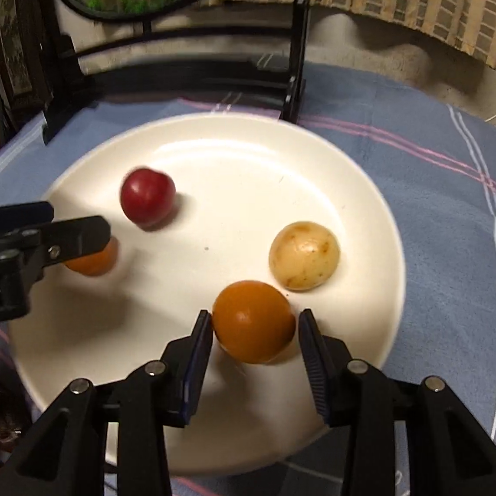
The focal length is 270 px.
To slide the red tomato at pixel x=148, y=192 away from the centre of the photo, which side of it should I push, left or right?
right

A person faces the camera. To push the red tomato at pixel x=148, y=192 toward the orange at pixel x=252, y=316, which way should they slide it, their left or right?
left

